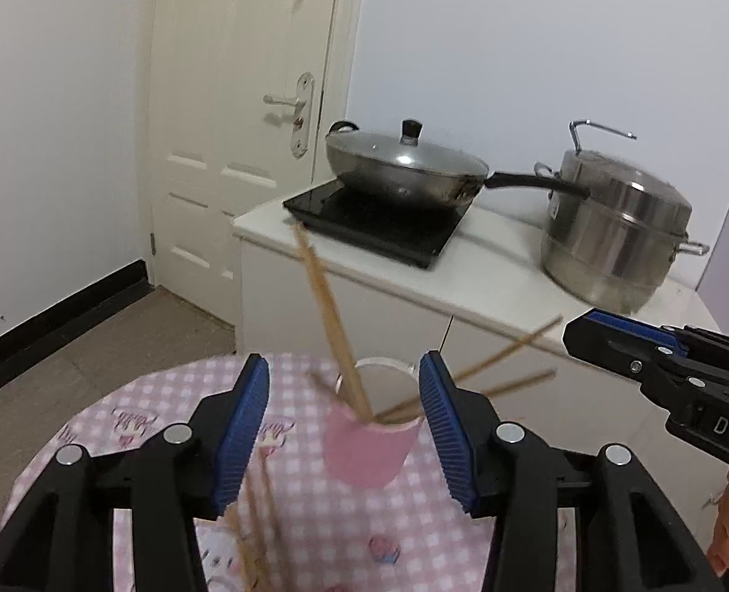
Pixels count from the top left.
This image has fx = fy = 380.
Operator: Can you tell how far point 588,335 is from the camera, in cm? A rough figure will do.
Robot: The depth is 15 centimeters.
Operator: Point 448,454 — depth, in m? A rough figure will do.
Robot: It's roughly 0.09 meters from the lens.
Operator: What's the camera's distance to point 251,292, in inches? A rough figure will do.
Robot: Approximately 27 inches.
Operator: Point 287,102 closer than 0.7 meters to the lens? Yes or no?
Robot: No
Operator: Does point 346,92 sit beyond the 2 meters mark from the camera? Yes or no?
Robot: No
